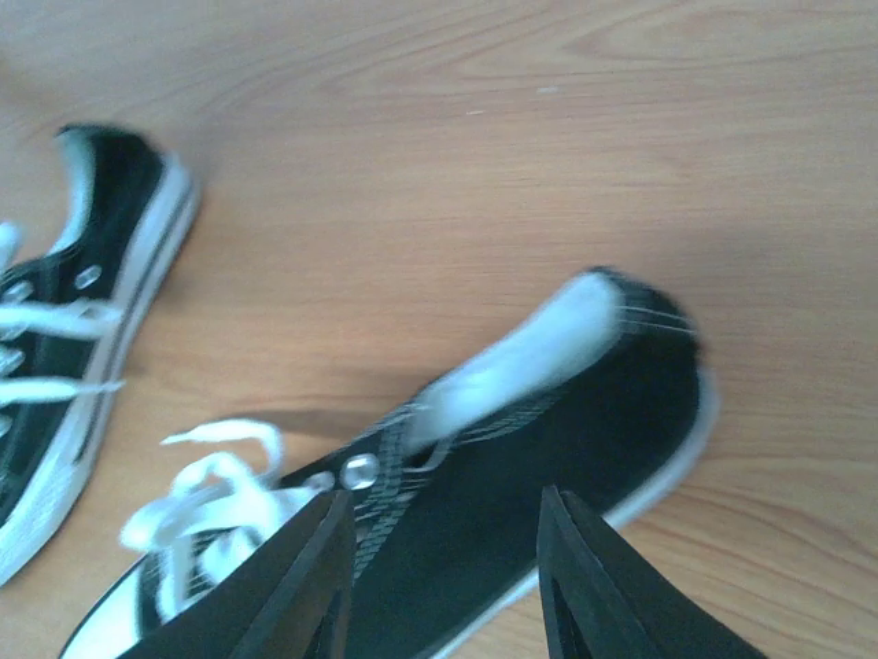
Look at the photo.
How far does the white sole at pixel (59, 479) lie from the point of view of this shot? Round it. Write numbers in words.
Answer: Twenty-six centimetres
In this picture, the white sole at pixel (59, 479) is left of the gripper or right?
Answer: Left
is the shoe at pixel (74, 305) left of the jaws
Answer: Yep
